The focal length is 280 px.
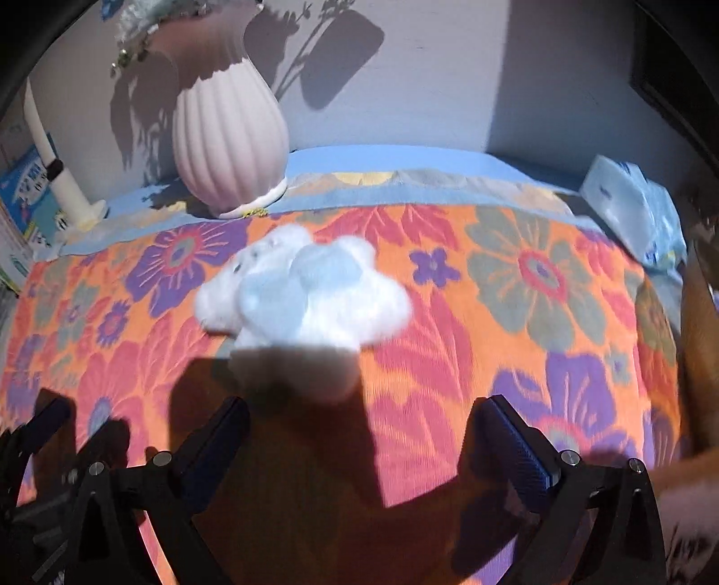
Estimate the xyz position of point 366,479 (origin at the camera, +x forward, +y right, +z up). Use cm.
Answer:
(9.5, 0.1, -6.3)

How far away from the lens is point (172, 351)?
12.8cm

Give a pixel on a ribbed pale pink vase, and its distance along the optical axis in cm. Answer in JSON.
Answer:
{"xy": [229, 144], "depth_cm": 13.8}

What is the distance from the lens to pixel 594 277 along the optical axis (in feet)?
0.460

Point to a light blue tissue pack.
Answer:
[629, 207]

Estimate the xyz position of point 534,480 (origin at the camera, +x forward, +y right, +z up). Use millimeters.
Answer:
(60, 50, -48)

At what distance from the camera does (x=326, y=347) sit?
96 mm

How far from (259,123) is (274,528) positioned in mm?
225

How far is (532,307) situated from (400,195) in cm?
12.1

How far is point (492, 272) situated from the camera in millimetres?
145

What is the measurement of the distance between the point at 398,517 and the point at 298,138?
34.3 centimetres

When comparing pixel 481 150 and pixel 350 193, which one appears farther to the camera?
pixel 481 150

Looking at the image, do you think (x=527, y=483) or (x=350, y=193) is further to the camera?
(x=350, y=193)

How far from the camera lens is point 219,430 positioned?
80 mm

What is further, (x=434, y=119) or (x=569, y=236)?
(x=434, y=119)

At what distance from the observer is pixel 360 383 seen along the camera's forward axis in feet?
0.386

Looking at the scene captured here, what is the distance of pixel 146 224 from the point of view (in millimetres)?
208

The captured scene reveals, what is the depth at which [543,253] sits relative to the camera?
150 millimetres

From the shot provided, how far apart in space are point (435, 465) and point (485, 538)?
0.136 ft
